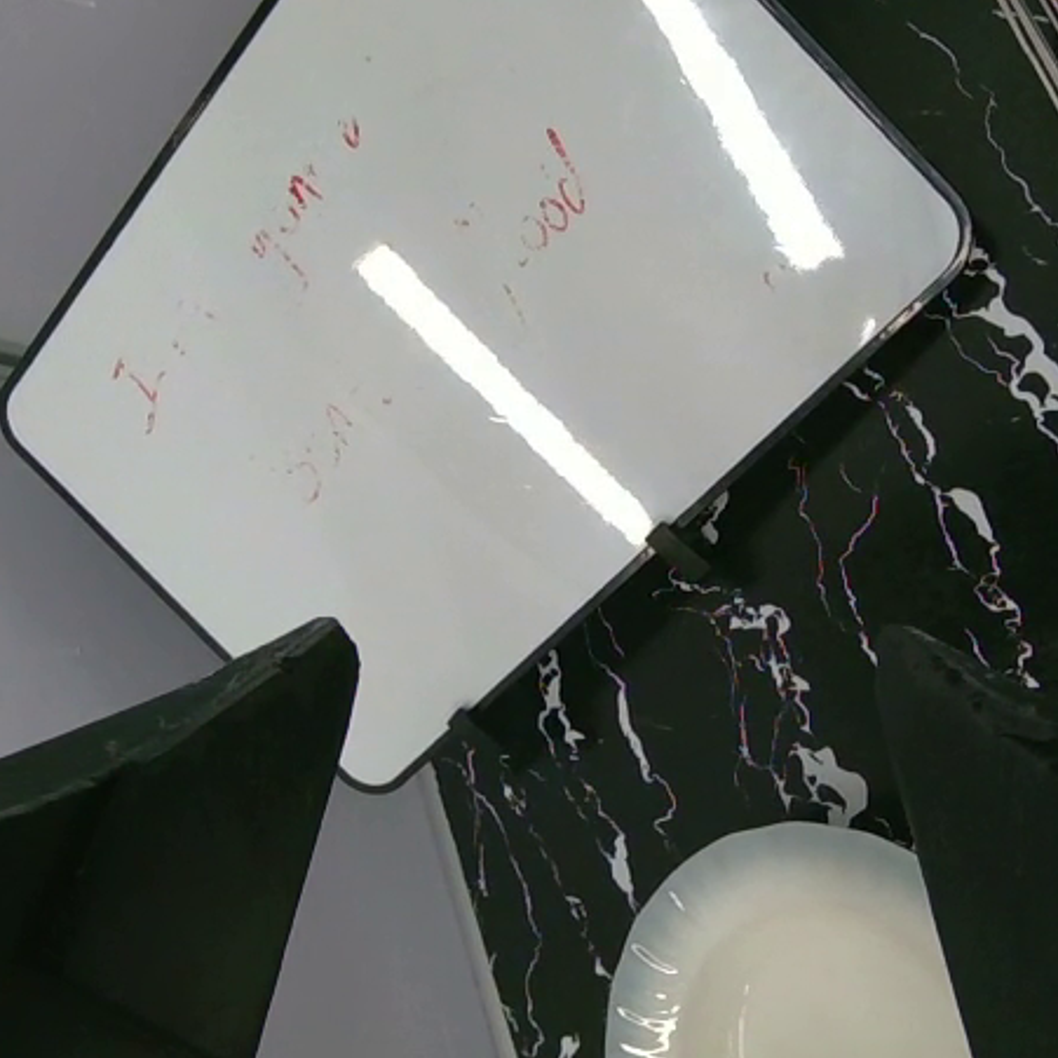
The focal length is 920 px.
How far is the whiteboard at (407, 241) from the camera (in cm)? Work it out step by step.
Real size ≈ 29.0 cm
Edge pixels: (233, 59), (675, 520)
Size in pixels = √((675 - 233)² + (520 - 59)²) = 639 px
Depth = focal length × real size / size in pixels = 920 × 29.0 / 639 = 41.8 cm
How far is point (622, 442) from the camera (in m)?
0.419
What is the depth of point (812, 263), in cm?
38.4
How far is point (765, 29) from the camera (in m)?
0.365
